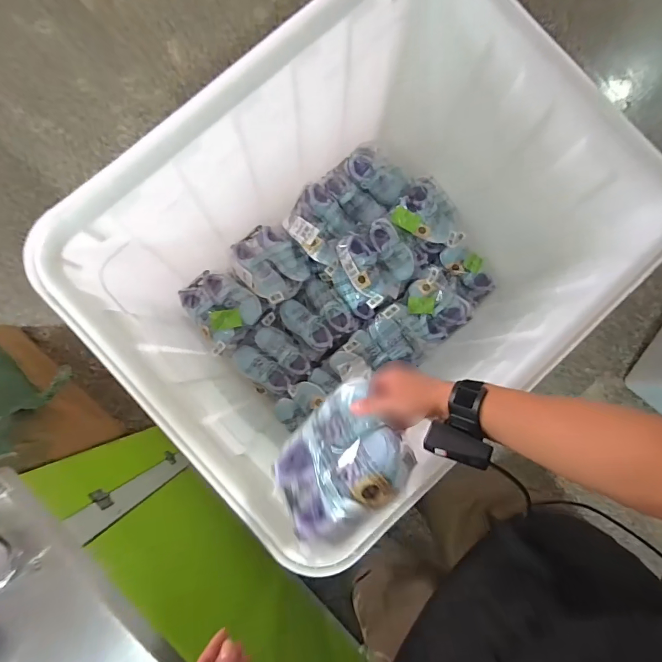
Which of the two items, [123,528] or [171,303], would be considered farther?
[171,303]

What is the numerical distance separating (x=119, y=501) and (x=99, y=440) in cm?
34.3

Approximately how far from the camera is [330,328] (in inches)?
46.18

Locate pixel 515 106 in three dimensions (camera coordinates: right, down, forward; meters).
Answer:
(0.383, -0.463, 0.845)

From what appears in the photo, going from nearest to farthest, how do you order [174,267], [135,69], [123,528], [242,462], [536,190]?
[242,462]
[123,528]
[536,190]
[174,267]
[135,69]

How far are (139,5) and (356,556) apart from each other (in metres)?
1.82

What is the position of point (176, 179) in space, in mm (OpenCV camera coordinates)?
(-286, -279, 748)

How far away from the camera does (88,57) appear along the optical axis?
1.39 metres

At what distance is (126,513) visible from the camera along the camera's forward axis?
2.471 feet

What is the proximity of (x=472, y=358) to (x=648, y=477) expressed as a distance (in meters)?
0.99

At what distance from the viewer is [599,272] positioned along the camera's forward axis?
0.74 metres

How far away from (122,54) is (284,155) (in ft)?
2.96

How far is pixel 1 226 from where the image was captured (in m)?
1.31

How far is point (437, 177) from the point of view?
3.944 feet

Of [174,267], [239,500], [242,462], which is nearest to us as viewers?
[239,500]

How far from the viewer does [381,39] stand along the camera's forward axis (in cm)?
87.7

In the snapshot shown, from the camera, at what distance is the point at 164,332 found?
1060 mm

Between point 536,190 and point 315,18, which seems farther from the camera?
point 536,190

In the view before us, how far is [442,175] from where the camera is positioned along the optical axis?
1184mm

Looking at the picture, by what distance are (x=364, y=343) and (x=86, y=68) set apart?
1327 mm

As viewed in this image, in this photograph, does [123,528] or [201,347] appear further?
[201,347]

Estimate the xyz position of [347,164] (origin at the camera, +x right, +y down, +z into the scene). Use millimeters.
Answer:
(45, -467, 1141)

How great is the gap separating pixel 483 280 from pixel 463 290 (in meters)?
0.06
